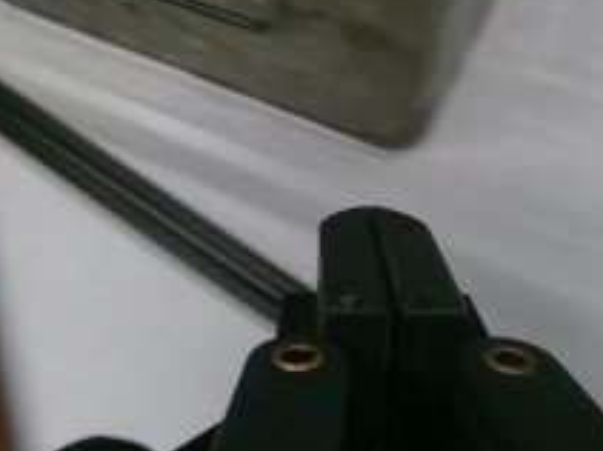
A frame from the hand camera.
<question>Please report the distance between the lens and the spot at pixel <364, 61>. Answer in centimetres. Use a full sentence.</question>
<answer>Relative to the camera, the spot at pixel <364, 61> sits at a depth of 14.2 centimeters.</answer>
<question>Would you say the spot at pixel <407, 166> lies more than 27 centimeters from where the camera is?</question>
<answer>No</answer>
<question>Determine the distance from the spot at pixel <364, 61> to the spot at pixel <495, 189>. Answer in centimetres. Use a full sentence.</question>
<answer>The spot at pixel <364, 61> and the spot at pixel <495, 189> are 4.8 centimeters apart.</answer>
<question>Give me the depth of the spot at pixel <352, 332>. Answer in centimetres. Use a full sentence.</question>
<answer>The range from the camera to the spot at pixel <352, 332> is 7.4 centimeters.</answer>
<question>Can you estimate how far the spot at pixel <352, 332> is from the spot at pixel <407, 166>? Answer in centimetres. Use a full sentence.</question>
<answer>The distance of the spot at pixel <407, 166> from the spot at pixel <352, 332> is about 9.6 centimeters.</answer>
<question>Estimate the distance from the camera to the spot at pixel <547, 246>. Answer in centimetres. Use a full sentence.</question>
<answer>The range from the camera to the spot at pixel <547, 246> is 14.7 centimeters.</answer>
<question>Less than 10 centimeters between the lens and the spot at pixel <555, 141>?</question>
<answer>No</answer>
